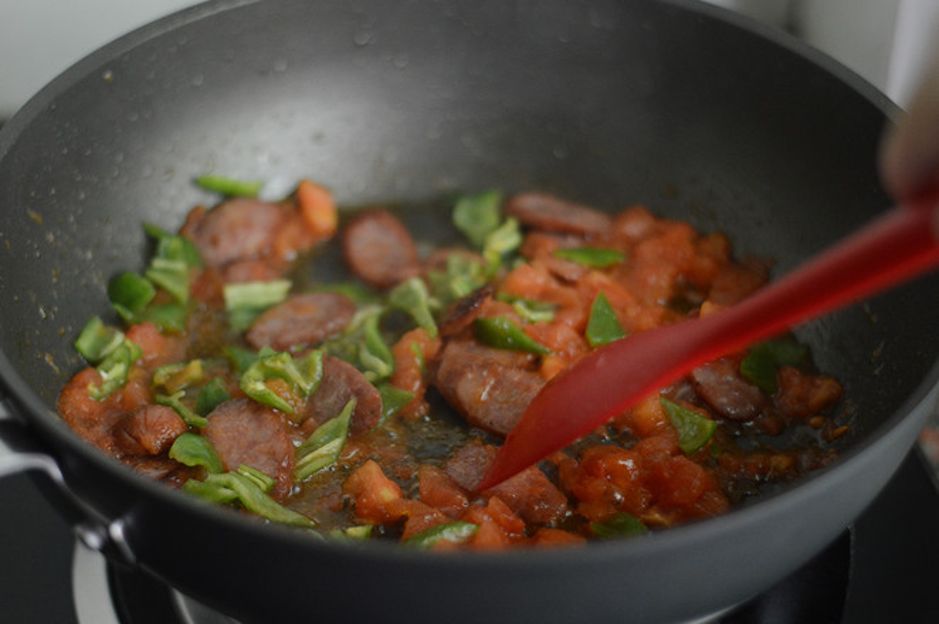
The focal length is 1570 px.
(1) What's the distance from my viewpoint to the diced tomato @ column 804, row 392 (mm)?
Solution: About 476 mm from the camera.
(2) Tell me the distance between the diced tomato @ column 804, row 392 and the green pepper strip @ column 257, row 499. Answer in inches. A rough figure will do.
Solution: I get 7 in.
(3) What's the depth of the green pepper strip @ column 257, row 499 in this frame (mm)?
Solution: 438 mm, roughly.
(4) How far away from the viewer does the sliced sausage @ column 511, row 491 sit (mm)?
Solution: Approximately 440 mm.
